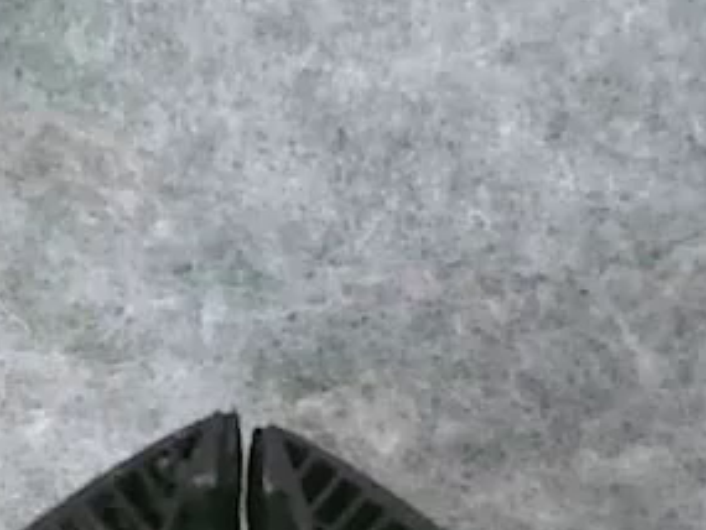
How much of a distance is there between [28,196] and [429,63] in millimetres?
61

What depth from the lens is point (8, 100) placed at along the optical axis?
16.1 centimetres

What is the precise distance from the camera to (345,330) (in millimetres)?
156

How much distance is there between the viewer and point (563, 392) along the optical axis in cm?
15.4

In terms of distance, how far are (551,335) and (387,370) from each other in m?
0.02

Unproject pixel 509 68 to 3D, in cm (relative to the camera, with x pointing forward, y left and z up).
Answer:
(15.7, -2.2, 2.7)

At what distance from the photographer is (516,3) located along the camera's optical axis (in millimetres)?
157

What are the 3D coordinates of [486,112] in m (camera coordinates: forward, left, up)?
(0.156, -0.018, 0.021)

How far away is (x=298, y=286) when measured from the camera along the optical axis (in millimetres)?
157

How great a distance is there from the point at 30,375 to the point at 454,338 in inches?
2.36

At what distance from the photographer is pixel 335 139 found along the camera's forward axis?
15.7 cm

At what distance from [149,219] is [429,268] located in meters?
0.04

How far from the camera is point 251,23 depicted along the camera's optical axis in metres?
0.16

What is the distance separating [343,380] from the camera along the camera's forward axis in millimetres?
156

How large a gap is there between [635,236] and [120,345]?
73mm

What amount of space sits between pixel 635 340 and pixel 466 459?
2.8cm

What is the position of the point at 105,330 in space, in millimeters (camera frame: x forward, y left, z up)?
(158, 35, -9)

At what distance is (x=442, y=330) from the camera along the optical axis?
15.6cm
